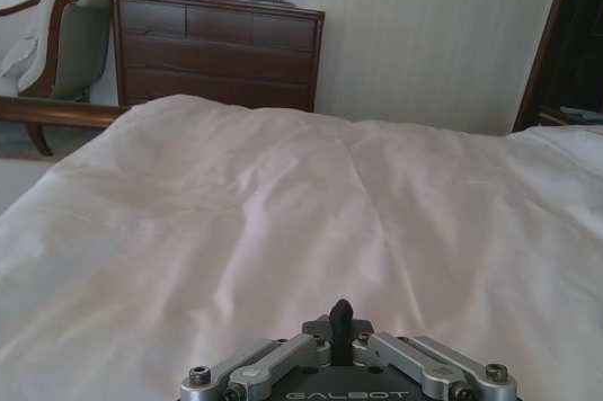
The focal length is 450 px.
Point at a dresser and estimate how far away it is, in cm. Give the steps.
Pixel: (219, 58)
Opposite edges: (113, 46), (319, 53)
Size in pixels = sqrt((319 - 113)^2 + (53 - 46)^2) = 206 px
True size: about 114.5 cm
Depth = focal length * true size / size in pixels = 450 * 114.5 / 206 = 250.1 cm
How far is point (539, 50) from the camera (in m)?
3.040
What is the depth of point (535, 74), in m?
3.052
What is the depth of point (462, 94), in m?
3.201
